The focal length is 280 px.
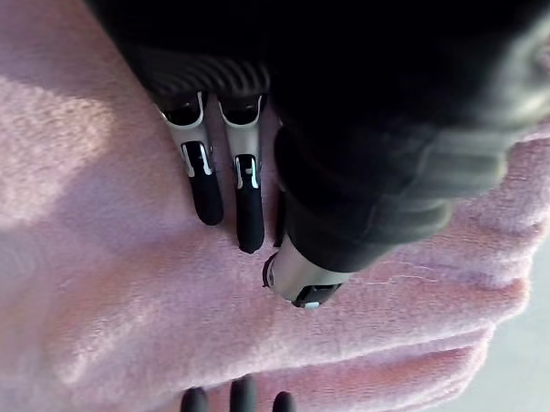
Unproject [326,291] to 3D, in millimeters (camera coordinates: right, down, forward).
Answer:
(20, 33, 105)

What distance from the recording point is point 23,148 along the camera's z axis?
0.326 feet

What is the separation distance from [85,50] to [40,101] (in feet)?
0.076

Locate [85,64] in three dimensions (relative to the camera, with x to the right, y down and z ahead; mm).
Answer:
(-62, -46, 93)

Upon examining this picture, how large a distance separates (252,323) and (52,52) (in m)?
0.130

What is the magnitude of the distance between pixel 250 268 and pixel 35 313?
0.100m

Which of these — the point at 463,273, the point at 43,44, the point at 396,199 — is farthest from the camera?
the point at 463,273

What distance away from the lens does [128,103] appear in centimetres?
10.0

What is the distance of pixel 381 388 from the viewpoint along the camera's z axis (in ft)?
0.481

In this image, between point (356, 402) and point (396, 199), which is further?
point (356, 402)

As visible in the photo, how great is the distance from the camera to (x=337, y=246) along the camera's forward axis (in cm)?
8.0

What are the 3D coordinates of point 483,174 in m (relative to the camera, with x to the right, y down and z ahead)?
(0.047, -0.007, 0.061)

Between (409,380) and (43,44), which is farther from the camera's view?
(409,380)

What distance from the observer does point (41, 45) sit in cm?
9.0

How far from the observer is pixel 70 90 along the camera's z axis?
9.5cm

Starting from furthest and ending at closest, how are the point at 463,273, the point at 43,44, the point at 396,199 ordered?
the point at 463,273
the point at 43,44
the point at 396,199

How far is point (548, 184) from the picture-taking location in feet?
0.319

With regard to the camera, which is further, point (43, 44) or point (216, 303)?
point (216, 303)

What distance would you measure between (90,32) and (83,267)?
9.3cm

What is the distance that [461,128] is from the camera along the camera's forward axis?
0.160 feet

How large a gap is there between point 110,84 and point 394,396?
7.73 inches

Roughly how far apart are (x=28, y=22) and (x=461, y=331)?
21.1 centimetres

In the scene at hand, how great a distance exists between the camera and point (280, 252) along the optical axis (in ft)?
0.357
